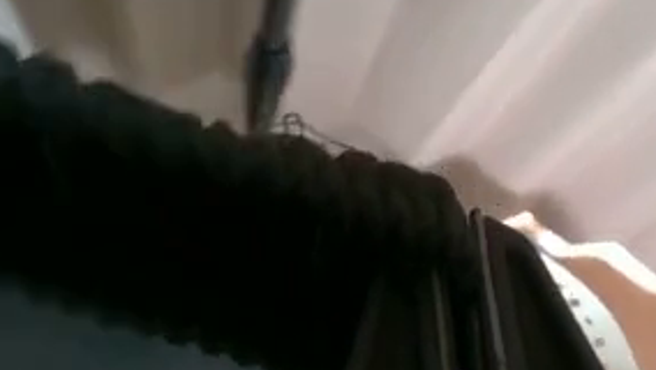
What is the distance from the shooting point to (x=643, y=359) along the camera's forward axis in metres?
1.41

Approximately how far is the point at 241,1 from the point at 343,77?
7.61 inches

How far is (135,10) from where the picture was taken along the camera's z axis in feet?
3.00

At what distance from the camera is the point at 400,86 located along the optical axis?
106.8 cm

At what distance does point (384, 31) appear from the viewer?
1031mm

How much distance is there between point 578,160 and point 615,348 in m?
0.29

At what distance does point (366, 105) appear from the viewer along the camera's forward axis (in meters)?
1.18

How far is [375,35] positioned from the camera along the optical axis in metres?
1.03

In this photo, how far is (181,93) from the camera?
114.5 cm

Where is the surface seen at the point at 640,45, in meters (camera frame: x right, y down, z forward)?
(0.354, -0.158, 0.842)

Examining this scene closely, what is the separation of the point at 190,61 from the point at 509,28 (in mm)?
459

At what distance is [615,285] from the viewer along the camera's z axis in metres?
1.46

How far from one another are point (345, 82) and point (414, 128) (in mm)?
122

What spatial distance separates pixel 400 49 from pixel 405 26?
1.80 inches

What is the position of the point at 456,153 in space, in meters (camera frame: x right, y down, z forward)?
(0.202, -0.047, 1.176)

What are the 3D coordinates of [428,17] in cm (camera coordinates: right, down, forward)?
(12.4, -20.0, 93.1)

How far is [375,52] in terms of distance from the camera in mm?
1079

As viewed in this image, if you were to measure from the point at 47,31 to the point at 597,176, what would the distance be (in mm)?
802
